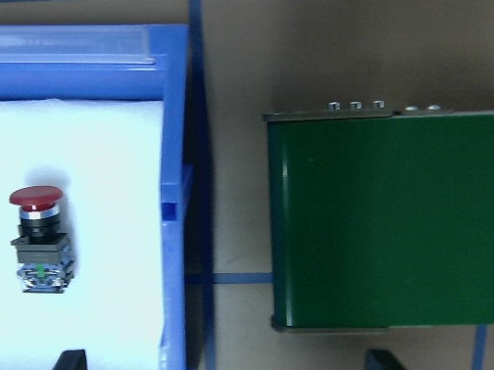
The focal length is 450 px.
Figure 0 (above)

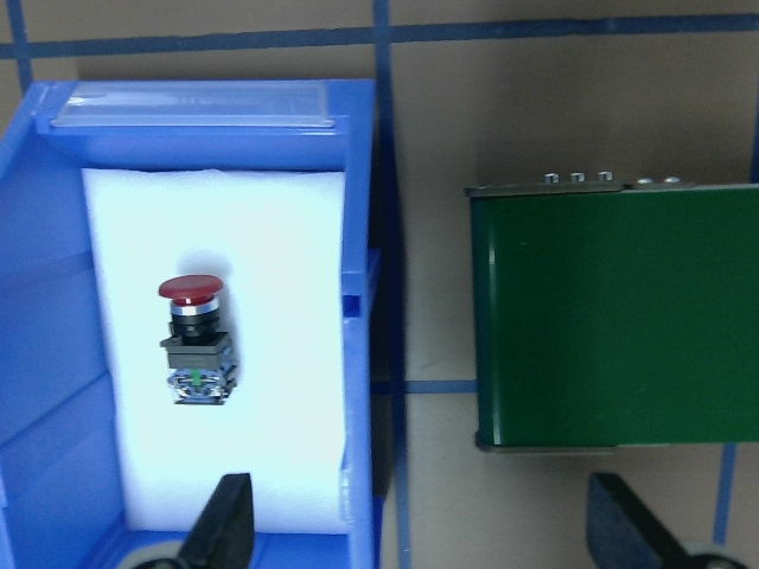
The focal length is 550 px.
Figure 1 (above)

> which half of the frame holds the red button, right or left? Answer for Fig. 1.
left
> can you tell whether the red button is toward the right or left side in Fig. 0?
left
